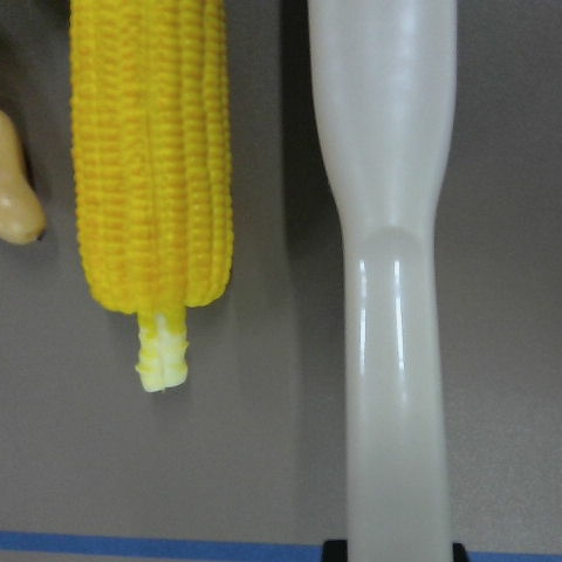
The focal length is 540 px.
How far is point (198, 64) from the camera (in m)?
0.172
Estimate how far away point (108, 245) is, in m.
0.173
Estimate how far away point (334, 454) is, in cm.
23.7
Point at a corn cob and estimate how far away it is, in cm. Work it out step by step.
Location: (152, 164)
Endpoints: (76, 196), (228, 192)
Apparent size = sqrt((228 - 76)^2 + (196 - 192)^2) = 152 px
True size: about 4.8 cm
Distance from the camera = focal length * true size / apparent size = 540 * 4.8 / 152 = 17.1 cm
